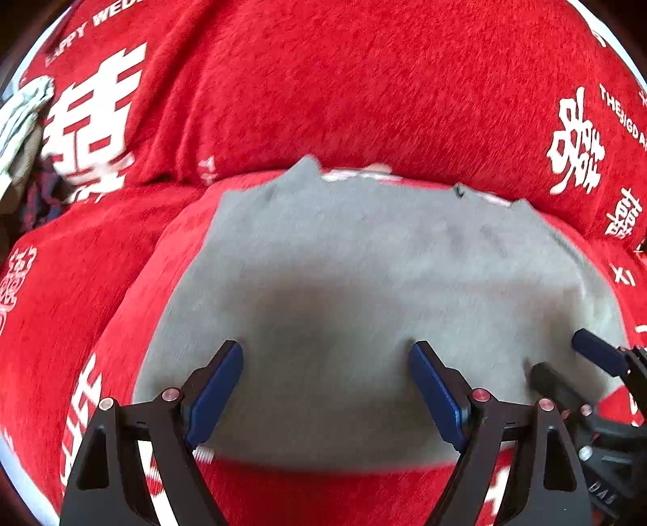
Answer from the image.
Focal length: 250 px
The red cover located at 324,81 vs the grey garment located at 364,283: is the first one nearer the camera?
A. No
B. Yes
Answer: A.
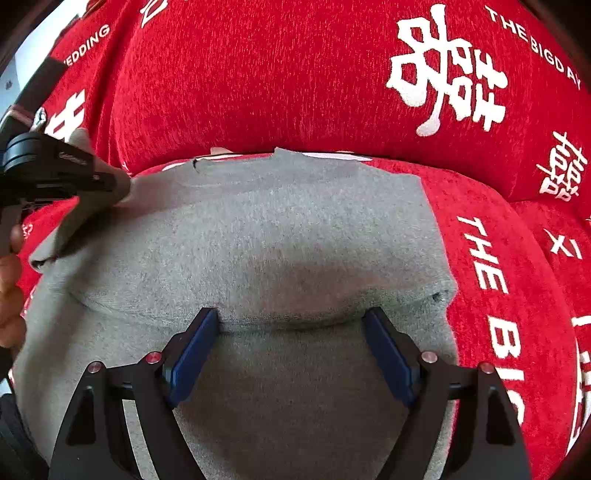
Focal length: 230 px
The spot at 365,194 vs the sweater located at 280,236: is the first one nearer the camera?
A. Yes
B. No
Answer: B.
